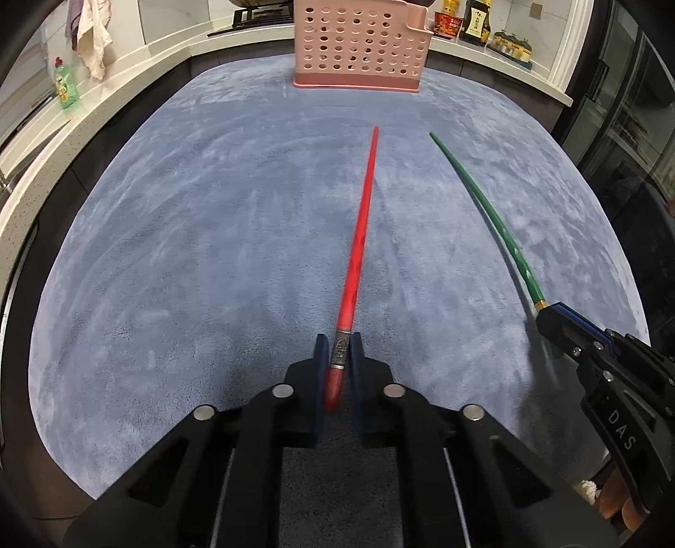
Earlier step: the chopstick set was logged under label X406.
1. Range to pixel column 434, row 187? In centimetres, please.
19.0
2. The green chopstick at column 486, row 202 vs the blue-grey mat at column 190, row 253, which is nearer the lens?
blue-grey mat
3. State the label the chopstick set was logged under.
Label X406
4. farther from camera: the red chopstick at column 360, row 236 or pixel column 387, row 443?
red chopstick at column 360, row 236
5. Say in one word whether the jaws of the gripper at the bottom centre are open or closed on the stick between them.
Closed
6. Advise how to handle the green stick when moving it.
Grip it firmly near its thicker end and keep the thin tip clear of other objects.
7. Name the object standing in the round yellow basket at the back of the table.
The basket is pink, not yellow, and its contents aren't clear.
